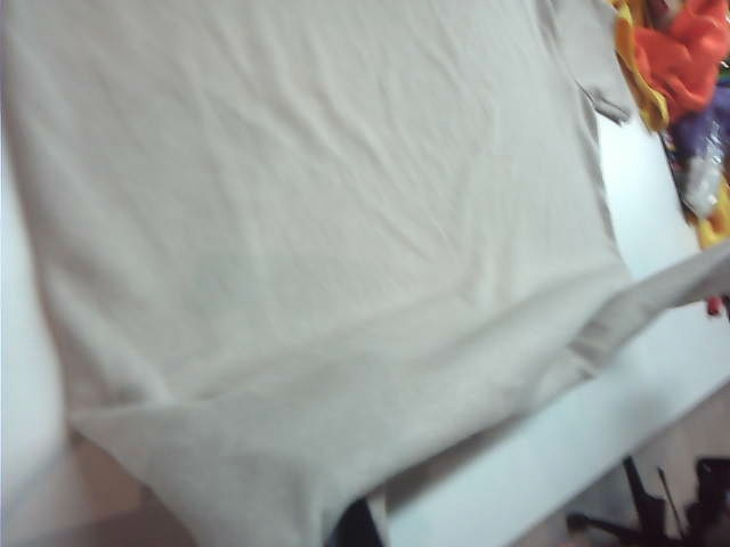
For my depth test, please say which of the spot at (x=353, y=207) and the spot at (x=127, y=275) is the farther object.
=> spot at (x=353, y=207)
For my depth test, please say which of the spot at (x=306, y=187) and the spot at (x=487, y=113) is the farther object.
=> spot at (x=487, y=113)
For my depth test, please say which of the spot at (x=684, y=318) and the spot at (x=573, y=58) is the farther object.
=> spot at (x=684, y=318)
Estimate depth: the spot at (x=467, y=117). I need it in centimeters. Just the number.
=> 36.8
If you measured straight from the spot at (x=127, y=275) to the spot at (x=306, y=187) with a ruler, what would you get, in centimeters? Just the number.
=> 9.5
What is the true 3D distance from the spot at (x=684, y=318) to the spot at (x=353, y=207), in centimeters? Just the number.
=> 57.5
